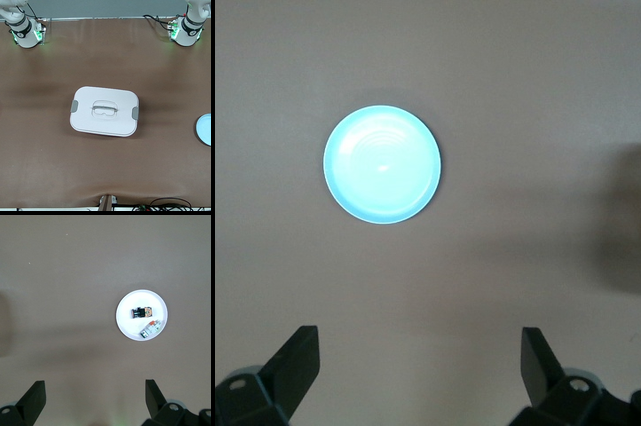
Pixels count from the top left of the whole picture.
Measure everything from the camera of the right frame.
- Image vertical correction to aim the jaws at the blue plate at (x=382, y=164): up
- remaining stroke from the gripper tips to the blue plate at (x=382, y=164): 403 mm
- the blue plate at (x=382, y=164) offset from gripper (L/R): left 86 mm
